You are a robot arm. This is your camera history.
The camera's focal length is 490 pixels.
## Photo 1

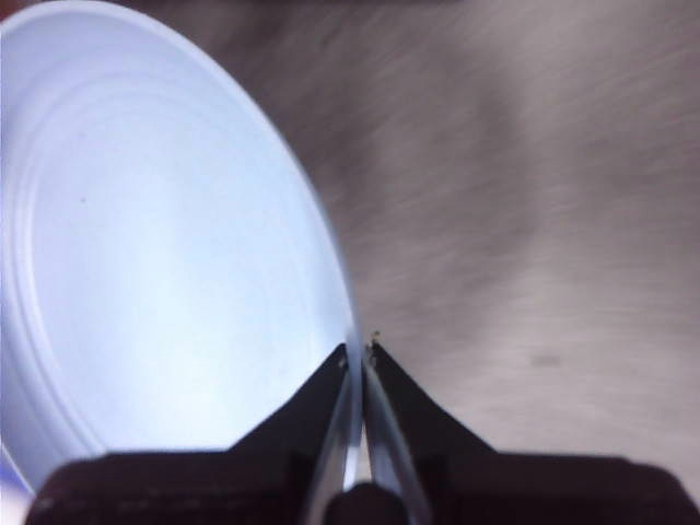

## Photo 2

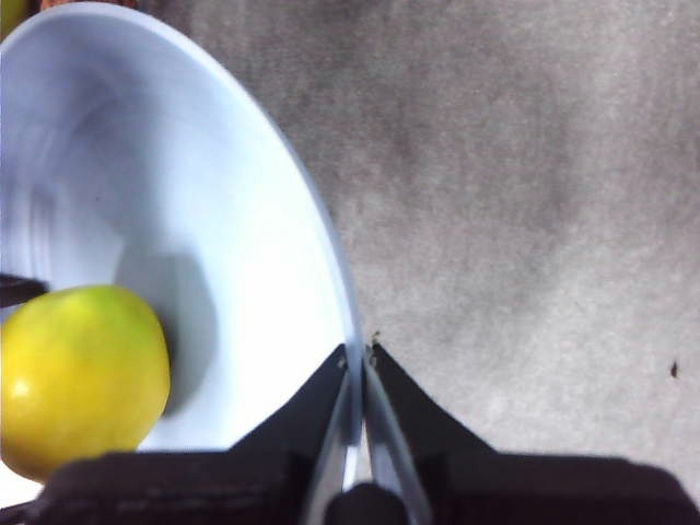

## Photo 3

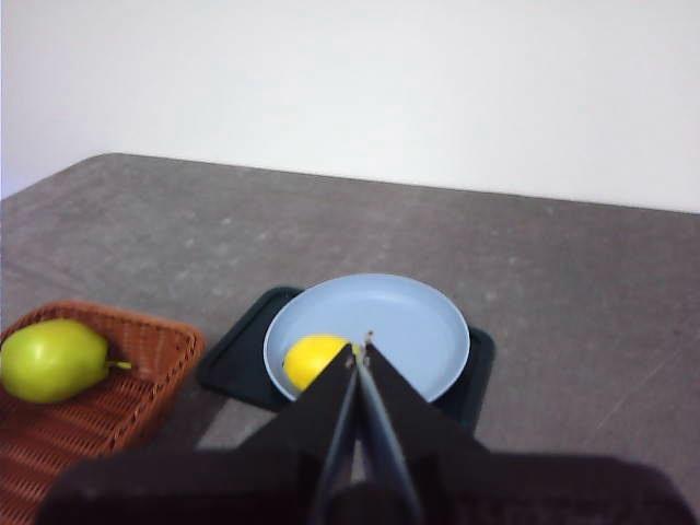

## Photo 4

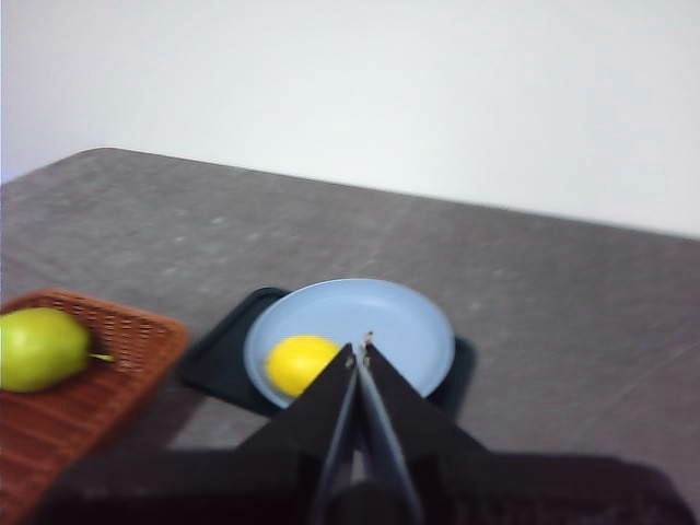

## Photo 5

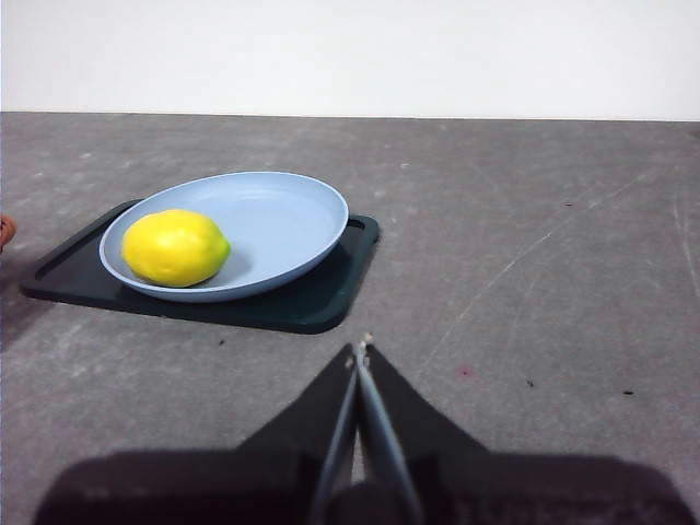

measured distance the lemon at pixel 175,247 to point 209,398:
11cm
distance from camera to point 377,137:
68cm
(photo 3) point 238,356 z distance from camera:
50cm
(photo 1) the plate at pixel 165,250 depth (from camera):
18cm
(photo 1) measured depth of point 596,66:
19cm
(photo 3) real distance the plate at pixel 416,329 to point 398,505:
43cm
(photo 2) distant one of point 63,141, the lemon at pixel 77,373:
point 63,141
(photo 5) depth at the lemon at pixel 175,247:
34cm
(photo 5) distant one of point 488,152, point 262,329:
point 488,152
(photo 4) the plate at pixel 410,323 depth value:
52cm
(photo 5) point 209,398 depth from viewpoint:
29cm
